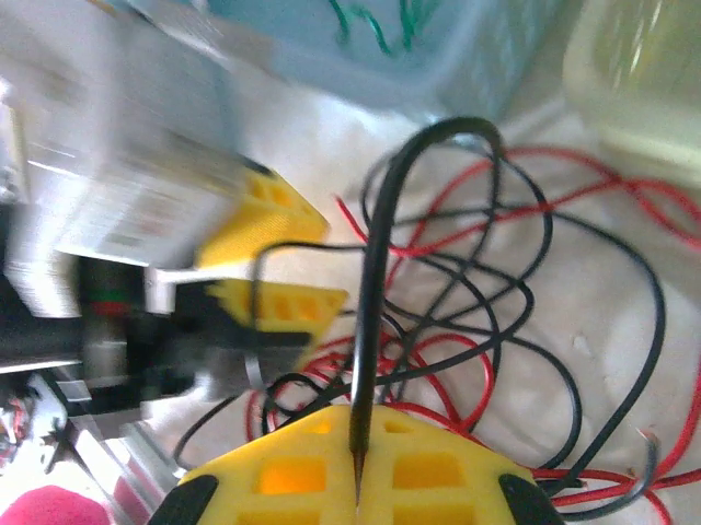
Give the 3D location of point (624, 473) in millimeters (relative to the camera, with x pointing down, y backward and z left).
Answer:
(79, -163, -105)

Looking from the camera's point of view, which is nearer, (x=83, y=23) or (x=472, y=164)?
(x=83, y=23)

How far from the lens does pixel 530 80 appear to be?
0.606ft

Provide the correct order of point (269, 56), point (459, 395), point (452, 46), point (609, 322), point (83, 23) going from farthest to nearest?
point (459, 395)
point (609, 322)
point (269, 56)
point (452, 46)
point (83, 23)

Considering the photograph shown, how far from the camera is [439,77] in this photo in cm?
11.7

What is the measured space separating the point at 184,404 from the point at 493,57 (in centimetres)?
26.0

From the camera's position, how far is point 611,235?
6.57 inches

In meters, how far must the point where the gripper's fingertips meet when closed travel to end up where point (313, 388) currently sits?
0.135

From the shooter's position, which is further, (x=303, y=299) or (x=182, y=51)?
(x=303, y=299)

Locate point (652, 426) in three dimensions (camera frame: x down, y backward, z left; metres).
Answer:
(0.060, -0.160, -0.113)

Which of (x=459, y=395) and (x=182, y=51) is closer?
(x=182, y=51)

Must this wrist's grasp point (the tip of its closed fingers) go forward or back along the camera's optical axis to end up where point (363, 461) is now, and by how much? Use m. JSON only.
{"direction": "back", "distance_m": 0.025}

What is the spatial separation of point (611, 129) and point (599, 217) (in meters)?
0.083

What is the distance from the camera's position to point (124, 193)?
9.0 centimetres

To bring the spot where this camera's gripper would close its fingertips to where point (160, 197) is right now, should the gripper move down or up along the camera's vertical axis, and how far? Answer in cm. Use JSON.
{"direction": "up", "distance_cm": 5.1}

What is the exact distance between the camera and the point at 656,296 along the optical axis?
6.26 inches

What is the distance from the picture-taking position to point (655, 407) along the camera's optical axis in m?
0.159

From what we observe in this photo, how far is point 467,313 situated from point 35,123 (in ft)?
0.542

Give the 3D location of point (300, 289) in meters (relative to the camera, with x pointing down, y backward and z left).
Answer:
(0.008, -0.165, 0.019)

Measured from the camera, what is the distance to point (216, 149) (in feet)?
0.300

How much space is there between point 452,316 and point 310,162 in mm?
114

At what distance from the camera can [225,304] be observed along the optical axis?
0.456 feet

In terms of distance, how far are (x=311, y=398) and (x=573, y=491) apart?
0.126 metres

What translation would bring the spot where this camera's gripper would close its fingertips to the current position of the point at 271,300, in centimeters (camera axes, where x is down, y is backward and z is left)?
(-2.4, -5.9, 2.9)

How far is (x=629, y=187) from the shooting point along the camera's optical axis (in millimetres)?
165

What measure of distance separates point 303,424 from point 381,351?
132mm

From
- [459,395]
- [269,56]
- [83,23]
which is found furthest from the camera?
[459,395]
